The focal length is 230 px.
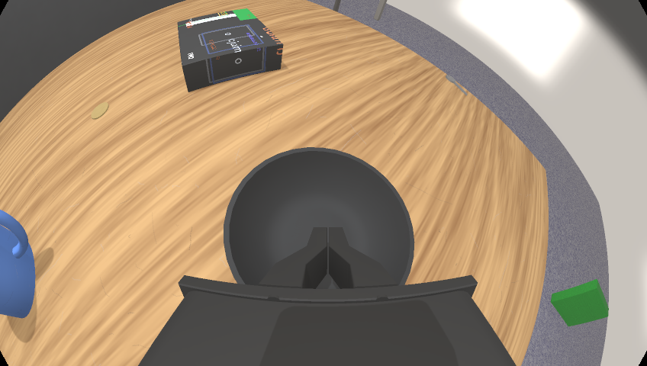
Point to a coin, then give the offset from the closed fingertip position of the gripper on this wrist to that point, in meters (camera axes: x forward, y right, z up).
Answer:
(99,110), offset (0.028, -0.242, 0.109)

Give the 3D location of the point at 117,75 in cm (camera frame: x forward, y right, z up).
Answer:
(18.1, -26.2, 13.7)

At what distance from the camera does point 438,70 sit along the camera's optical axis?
0.324 metres

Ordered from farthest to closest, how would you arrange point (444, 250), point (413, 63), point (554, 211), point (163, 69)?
point (554, 211)
point (413, 63)
point (163, 69)
point (444, 250)

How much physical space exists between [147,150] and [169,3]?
641 mm

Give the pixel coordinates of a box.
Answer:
(226, 48)

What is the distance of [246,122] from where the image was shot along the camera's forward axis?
0.178m

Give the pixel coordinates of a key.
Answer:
[453,81]

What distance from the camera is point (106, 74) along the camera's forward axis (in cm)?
17.9

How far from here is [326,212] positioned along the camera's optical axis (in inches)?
5.83

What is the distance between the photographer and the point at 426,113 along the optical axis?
0.785ft

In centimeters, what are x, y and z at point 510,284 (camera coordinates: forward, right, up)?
(15.0, 18.0, -9.7)

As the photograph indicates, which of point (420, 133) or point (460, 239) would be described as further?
point (420, 133)

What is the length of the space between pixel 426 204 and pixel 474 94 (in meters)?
2.648

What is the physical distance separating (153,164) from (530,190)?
436 millimetres

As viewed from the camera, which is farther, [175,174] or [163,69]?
[163,69]

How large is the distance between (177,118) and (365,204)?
173 millimetres

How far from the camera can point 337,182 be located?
0.150m

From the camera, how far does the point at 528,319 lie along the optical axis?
13.2 centimetres

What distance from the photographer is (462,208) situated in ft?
0.592

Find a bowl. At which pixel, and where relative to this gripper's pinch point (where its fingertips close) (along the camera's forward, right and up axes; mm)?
(310, 200), offset (29, -11, 19)
